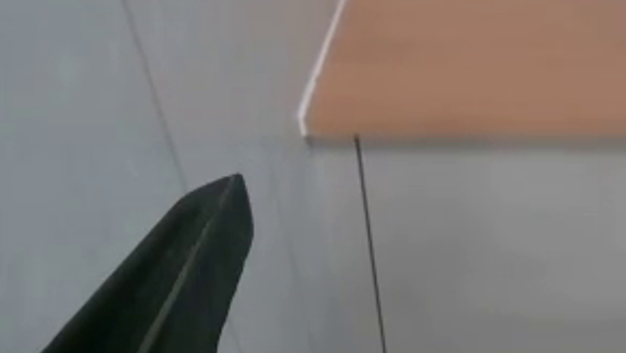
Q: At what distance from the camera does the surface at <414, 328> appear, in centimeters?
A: Roughly 64.7 centimeters.
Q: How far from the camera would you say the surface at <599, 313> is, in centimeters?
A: I'd say 58.9 centimeters.
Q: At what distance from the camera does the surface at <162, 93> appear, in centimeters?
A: About 28.8 centimeters from the camera.
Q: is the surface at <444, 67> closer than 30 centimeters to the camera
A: No
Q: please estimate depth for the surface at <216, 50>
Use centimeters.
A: Close to 34.3 centimeters.
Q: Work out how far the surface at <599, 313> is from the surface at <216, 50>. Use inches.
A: About 16.7 inches.
